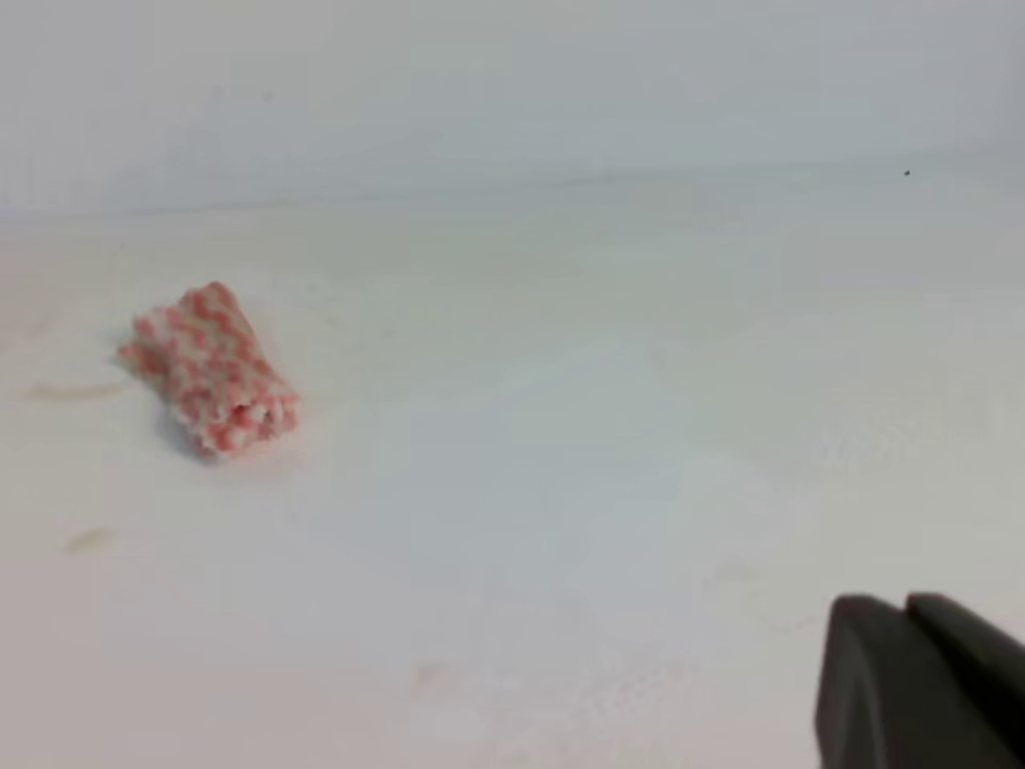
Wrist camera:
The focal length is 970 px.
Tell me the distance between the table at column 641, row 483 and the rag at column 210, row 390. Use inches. Approx. 7 inches.
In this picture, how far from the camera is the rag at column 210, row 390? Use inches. Approx. 16 inches.
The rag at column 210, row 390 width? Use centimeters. Approx. 5 centimeters.
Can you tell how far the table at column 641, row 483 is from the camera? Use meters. Approx. 0.41 meters.
